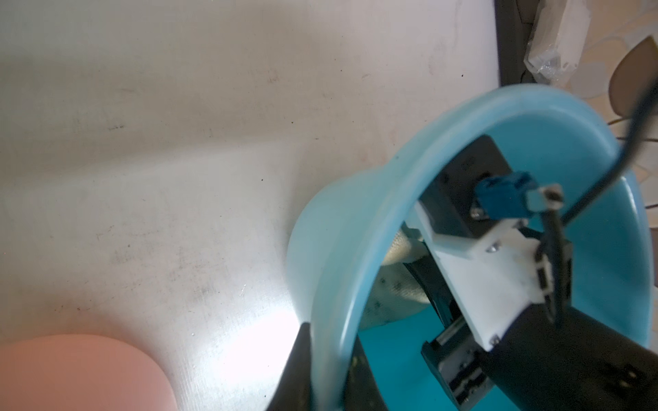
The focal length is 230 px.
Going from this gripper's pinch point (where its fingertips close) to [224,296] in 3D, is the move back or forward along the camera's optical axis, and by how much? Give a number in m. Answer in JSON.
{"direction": "forward", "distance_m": 0.128}

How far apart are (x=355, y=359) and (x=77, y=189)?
24.3 cm

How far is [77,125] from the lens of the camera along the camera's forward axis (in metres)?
0.182

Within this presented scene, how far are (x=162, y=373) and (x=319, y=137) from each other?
25.3cm

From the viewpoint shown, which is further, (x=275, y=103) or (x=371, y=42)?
(x=371, y=42)

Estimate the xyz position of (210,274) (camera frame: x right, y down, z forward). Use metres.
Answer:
(-0.112, 0.063, 0.218)

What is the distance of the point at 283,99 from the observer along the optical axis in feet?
0.790

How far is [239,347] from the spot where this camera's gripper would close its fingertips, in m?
0.180

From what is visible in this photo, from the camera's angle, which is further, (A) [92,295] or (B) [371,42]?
(B) [371,42]

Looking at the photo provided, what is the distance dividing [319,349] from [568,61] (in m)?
0.489

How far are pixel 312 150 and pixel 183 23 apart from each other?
0.514ft

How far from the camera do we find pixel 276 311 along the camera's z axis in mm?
241

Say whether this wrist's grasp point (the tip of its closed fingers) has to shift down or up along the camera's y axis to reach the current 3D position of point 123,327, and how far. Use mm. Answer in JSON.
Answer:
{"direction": "down", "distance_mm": 48}

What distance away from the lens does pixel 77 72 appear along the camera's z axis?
18.2cm

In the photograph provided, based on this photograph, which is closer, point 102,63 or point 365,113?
point 102,63

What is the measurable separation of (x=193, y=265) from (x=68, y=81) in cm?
16.7

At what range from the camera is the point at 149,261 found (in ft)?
0.657

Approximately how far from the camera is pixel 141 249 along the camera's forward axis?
198 mm

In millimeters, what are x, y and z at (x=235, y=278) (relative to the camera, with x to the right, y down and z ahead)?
(-91, 69, 226)

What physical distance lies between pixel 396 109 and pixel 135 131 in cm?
27.5

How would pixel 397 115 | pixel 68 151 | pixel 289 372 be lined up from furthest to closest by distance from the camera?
pixel 397 115 → pixel 68 151 → pixel 289 372

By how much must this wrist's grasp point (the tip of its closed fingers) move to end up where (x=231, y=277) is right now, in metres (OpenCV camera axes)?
(-0.095, 0.017, 0.130)

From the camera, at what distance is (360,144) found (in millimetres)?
275

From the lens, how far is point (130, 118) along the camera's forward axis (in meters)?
0.194

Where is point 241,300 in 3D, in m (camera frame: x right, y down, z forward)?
(-0.086, 0.090, 0.229)

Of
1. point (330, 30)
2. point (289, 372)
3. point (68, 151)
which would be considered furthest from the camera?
point (330, 30)

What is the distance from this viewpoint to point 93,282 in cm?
18.7
